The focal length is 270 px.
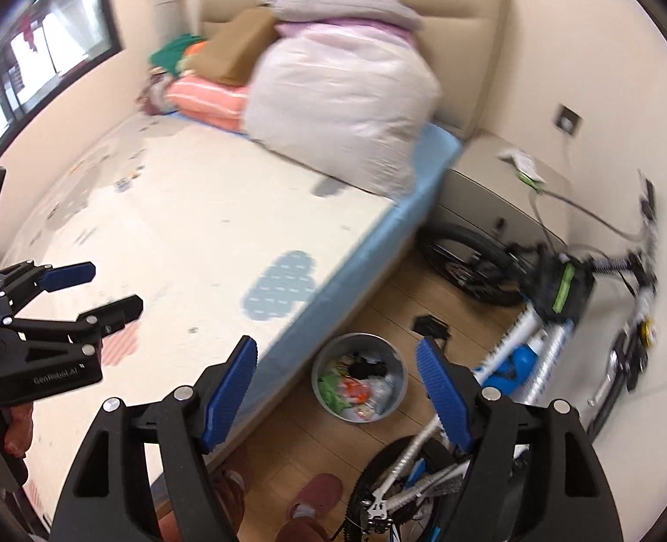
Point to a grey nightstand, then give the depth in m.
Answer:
(490, 183), 0.656 m

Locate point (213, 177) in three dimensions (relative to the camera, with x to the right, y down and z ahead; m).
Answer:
(-0.336, -0.263, 0.666)

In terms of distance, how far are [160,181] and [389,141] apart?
681 mm

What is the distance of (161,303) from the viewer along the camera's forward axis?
47.2cm

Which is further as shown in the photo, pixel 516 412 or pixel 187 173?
pixel 187 173

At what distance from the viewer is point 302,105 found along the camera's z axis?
0.511 meters

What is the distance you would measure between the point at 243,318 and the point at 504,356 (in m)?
0.551

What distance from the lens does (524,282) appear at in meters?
0.511

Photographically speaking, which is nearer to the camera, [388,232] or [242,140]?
[388,232]

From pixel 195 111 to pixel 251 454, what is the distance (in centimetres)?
128.5

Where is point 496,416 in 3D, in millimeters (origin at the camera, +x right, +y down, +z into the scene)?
(49, 44, 61)

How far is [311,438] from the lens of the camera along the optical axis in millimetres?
753

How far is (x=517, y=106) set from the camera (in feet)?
2.149

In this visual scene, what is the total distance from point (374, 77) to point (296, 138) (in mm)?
234

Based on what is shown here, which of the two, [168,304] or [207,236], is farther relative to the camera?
[207,236]

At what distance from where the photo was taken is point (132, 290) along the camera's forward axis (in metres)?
0.489

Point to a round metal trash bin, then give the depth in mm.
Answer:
(396, 360), 652 mm

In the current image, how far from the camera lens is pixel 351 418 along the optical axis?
0.762 metres

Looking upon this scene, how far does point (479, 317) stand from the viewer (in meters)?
0.937
